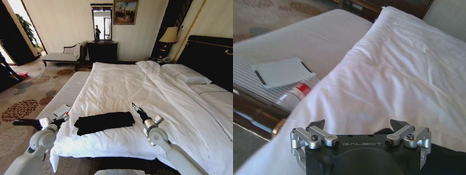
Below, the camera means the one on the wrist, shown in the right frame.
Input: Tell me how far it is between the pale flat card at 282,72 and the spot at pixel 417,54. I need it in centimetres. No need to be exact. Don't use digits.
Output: fifty-eight centimetres
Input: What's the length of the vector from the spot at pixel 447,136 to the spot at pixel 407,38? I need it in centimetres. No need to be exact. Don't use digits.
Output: sixty-five centimetres
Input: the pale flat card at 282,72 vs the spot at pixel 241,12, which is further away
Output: the spot at pixel 241,12
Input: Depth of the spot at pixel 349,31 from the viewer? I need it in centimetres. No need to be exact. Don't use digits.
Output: one hundred eleven centimetres
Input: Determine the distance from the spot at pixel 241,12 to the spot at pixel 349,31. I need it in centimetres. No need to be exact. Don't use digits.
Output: one hundred fifty centimetres
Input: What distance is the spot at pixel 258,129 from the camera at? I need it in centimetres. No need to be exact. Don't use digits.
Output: twenty-six centimetres
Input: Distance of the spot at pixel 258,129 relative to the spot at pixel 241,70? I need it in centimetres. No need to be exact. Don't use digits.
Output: thirty-five centimetres
